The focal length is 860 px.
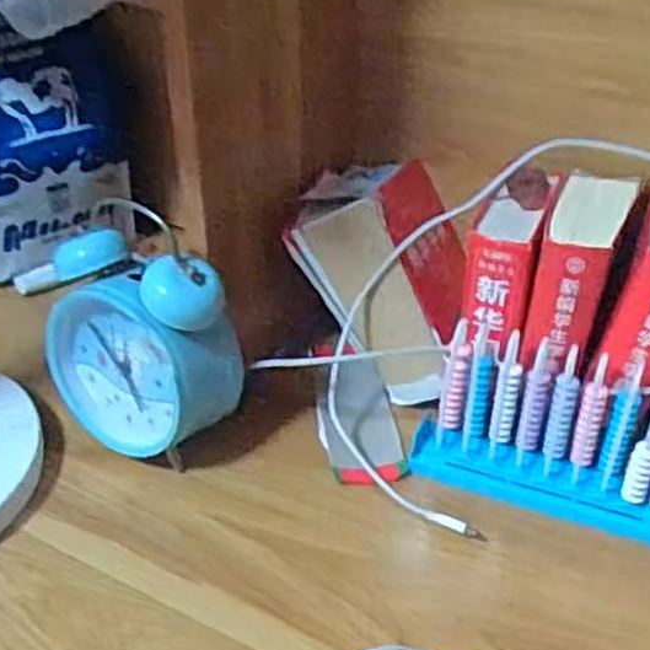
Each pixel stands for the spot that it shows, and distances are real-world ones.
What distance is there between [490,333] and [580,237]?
0.252 ft

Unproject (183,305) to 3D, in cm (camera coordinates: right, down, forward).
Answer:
(-7.8, -1.0, 48.6)

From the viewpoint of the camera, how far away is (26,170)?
2.235ft

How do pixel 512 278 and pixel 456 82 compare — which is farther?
pixel 456 82

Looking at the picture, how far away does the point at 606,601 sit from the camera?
47.0cm

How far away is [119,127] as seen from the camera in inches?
28.39

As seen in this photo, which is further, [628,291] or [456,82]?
[456,82]

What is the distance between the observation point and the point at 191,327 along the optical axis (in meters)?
0.49

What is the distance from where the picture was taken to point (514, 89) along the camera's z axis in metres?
0.57

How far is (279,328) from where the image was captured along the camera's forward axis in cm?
61.5

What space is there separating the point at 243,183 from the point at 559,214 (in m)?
0.19

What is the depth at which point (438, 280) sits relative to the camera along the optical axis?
59.6 centimetres

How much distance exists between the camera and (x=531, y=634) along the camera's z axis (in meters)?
0.45

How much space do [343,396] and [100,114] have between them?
313 mm

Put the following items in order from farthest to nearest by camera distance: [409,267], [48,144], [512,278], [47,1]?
[48,144] > [409,267] > [512,278] > [47,1]

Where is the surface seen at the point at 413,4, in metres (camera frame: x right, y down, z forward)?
(0.057, -0.201, 0.568)

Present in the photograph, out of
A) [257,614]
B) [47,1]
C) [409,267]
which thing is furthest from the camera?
[409,267]

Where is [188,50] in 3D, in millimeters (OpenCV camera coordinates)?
(-70, -140, 464)

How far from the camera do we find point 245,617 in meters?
0.45

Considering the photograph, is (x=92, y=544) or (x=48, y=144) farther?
(x=48, y=144)

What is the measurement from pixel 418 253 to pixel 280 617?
25.9 cm

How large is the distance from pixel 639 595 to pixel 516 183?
0.872 feet

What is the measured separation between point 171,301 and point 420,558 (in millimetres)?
202
